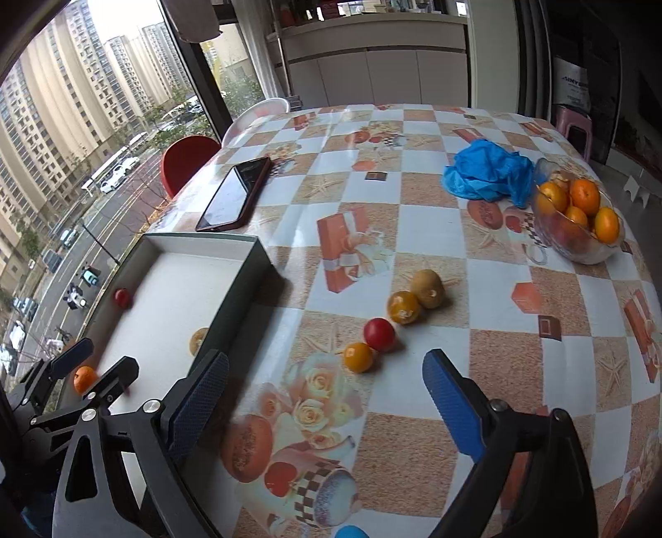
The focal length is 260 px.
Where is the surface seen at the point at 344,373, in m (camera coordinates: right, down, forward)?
(0.014, 0.062, 0.167)

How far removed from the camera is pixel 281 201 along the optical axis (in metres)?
0.300

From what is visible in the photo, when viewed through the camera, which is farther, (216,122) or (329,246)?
(216,122)

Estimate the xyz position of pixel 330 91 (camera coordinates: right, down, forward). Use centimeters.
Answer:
(3.3, -117.1, 124.2)

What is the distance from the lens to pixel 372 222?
0.243 m

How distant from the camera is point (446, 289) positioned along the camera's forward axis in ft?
0.604

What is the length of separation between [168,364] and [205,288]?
86 mm

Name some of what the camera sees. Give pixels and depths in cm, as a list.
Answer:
- yellow fruit [358, 356]: 15.4 cm
- greenish fruit [429, 288]: 16.5 cm
- blue crumpled bag [488, 174]: 21.4 cm
- phone [234, 195]: 32.4 cm
- red tomato [379, 333]: 15.9 cm

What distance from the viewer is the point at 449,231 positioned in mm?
216

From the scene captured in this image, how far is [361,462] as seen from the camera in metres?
0.129

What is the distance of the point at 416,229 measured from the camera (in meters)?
0.226

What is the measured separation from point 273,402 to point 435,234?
0.646 feet

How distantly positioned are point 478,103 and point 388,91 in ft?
1.747

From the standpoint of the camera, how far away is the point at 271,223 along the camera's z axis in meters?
0.278

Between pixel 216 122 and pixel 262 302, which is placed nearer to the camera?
pixel 262 302

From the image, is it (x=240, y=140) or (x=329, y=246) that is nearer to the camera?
(x=329, y=246)

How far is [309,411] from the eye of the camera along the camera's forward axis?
0.156 meters

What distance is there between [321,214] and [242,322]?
139mm
